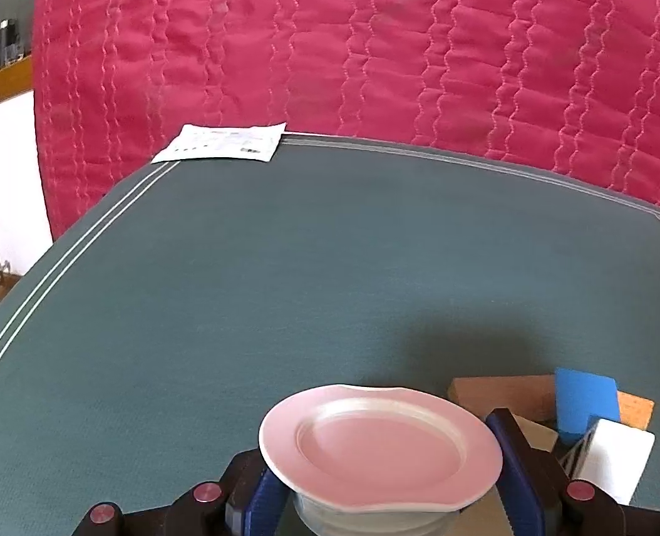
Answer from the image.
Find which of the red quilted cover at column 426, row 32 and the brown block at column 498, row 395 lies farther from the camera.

the red quilted cover

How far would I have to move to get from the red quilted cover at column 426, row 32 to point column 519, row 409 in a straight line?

450 millimetres

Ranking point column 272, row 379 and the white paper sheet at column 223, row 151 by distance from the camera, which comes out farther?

the white paper sheet at column 223, row 151

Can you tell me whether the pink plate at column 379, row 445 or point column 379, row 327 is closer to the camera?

the pink plate at column 379, row 445

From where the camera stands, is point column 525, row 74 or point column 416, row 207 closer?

point column 416, row 207

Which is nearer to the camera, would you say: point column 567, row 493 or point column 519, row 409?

point column 567, row 493

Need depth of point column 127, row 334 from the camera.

199 millimetres

